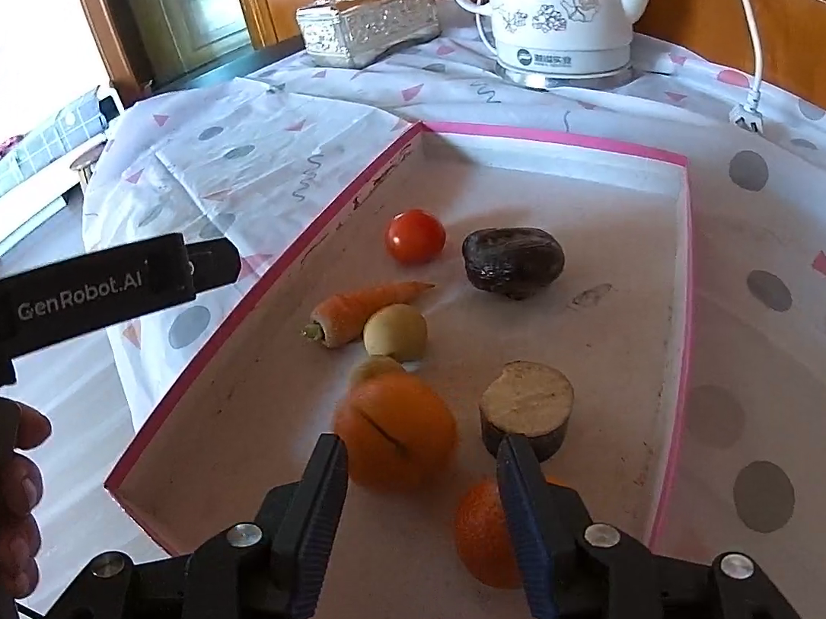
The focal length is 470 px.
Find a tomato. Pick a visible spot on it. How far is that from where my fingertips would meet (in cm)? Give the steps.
Where the fingertips would meet: at (424, 449), depth ≈ 12.9 cm
Tomato: at (415, 236), depth ≈ 23.4 cm
Forward = object depth - fingertip depth = 23.4 - 12.9 = 10.5 cm
Right of the fingertips ≈ -0.4 cm
Down from the fingertips ≈ -7.9 cm
Total distance = sqrt(forward^2 + right^2 + down^2) = sqrt(10.5^2 + (-0.4)^2 + (-7.9)^2) = 13.1 cm
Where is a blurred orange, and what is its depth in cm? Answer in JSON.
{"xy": [396, 432], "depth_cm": 14.7}
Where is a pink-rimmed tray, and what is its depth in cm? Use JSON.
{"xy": [684, 278], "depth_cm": 18.8}
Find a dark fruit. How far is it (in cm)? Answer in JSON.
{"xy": [512, 263], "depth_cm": 20.1}
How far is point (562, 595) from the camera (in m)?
0.07
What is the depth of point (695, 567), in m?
0.07
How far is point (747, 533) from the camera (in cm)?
12.9
